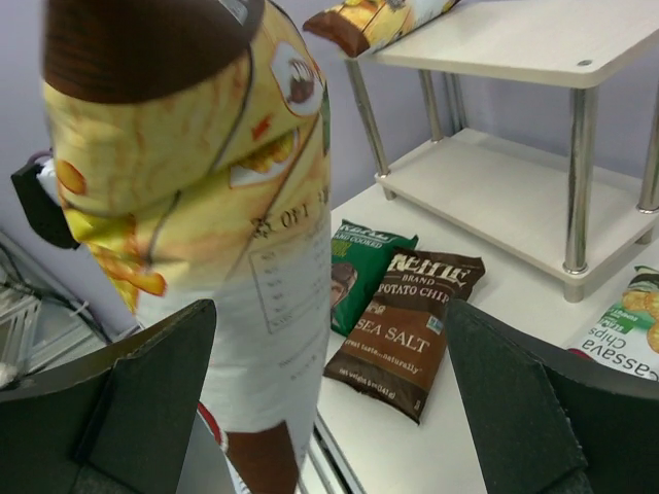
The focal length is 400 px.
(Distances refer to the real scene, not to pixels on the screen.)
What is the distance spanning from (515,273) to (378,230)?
303mm

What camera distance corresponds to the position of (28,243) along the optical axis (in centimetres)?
75.1

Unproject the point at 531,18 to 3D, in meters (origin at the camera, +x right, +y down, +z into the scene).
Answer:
(0.260, -0.306, 0.523)

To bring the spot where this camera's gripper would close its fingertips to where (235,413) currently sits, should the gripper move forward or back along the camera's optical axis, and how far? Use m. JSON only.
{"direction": "forward", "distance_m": 0.029}

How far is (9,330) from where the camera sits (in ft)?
3.57

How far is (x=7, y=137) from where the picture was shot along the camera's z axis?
67.4 centimetres

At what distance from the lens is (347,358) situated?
0.59 metres

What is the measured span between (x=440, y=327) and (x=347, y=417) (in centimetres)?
18.5

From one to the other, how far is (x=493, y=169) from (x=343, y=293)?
38.9 centimetres

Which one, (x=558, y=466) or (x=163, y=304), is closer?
(x=558, y=466)

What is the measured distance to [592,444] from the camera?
0.209ft

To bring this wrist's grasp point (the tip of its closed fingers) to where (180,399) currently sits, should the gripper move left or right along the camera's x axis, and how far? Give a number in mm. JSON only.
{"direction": "left", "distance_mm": 42}

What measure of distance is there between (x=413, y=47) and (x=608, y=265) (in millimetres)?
444

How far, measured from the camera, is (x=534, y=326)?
0.58 meters

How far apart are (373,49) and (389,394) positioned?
516 millimetres

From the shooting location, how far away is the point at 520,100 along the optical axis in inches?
34.76

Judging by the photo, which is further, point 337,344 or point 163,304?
point 337,344

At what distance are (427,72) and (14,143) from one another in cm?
78.2

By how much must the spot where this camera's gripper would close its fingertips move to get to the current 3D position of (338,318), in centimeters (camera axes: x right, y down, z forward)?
(0.9, 9.1, 51.4)

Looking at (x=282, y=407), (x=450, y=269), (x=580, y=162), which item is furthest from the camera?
(x=450, y=269)

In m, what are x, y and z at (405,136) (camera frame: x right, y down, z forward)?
(0.186, -0.299, 1.045)

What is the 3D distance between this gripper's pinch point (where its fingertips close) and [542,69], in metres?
0.39

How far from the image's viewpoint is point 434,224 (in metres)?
0.82

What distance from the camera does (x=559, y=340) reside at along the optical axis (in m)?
0.55

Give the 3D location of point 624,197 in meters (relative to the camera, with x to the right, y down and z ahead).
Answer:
(0.451, -0.084, 0.618)

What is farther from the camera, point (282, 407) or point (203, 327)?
point (282, 407)

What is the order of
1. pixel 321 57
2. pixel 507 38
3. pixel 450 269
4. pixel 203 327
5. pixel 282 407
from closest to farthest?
pixel 203 327 → pixel 282 407 → pixel 507 38 → pixel 450 269 → pixel 321 57
